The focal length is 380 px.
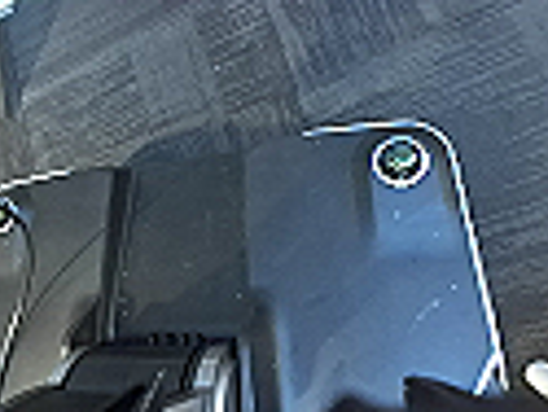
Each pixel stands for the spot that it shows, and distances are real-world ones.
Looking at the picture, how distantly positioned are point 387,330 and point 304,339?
0.082 m

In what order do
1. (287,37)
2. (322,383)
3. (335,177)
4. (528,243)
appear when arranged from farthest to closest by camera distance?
1. (287,37)
2. (528,243)
3. (335,177)
4. (322,383)

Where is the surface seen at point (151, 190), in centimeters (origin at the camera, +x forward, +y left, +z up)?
(51.5, 17.0, 2.1)

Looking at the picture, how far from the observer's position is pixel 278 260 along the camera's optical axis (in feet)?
1.430

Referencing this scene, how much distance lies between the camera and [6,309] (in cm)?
47.5

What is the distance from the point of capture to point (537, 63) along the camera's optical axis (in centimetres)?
69.5

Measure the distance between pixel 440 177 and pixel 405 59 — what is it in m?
0.402

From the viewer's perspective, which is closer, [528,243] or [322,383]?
[322,383]

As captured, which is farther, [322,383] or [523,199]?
[523,199]

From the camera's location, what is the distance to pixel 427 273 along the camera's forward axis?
15.74 inches

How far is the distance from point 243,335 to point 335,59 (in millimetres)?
569

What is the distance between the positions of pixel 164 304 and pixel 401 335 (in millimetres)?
266

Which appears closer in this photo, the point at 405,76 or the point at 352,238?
the point at 352,238

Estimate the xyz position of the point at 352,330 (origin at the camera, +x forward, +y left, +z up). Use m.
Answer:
(0.396, -0.078, -0.126)

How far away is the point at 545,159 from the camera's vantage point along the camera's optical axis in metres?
0.667

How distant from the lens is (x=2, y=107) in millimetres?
901

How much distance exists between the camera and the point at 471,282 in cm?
39.0

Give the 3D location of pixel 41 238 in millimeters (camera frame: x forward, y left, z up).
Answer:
(506, 329, -47)

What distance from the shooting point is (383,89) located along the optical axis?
73.5 cm

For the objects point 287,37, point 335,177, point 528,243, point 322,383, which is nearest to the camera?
point 322,383

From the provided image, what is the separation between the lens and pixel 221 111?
788mm

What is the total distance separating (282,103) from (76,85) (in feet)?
1.662

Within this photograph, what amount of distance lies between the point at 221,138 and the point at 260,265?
0.408 meters
